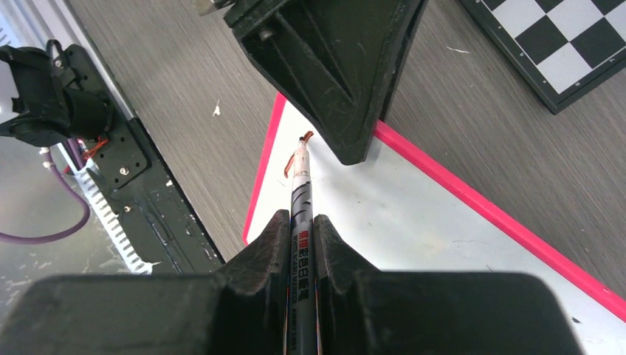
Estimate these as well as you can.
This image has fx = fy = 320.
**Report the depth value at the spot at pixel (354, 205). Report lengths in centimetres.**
about 19.7 centimetres

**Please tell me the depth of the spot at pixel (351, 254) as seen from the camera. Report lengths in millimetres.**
about 95 millimetres

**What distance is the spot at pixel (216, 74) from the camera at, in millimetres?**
about 405 millimetres

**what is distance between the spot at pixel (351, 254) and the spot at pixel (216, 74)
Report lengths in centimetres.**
about 37.1 centimetres

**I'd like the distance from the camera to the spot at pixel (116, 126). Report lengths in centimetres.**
about 42.6 centimetres

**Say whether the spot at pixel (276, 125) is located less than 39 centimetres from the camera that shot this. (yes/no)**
yes

